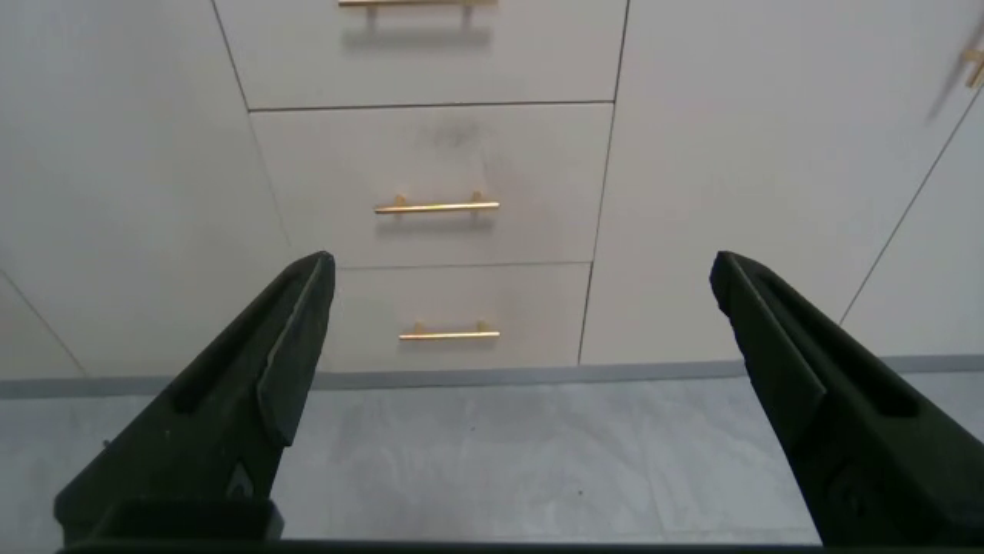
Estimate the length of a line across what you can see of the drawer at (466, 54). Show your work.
True span ≈ 39.0 cm
Opposite edges: (232, 54), (618, 54)
Span in pixels = 618 − 232 = 386 px
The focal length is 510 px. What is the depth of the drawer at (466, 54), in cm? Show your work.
Distance from the camera = focal length × true span ÷ span in pixels = 510 × 39.0 ÷ 386 = 51.5 cm
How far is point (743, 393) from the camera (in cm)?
91.6
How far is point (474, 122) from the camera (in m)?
0.557
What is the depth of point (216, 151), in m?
0.566
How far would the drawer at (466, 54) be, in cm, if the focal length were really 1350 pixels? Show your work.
Distance from the camera = focal length × true span ÷ span in pixels = 1350 × 39.0 ÷ 386 = 136.4 cm
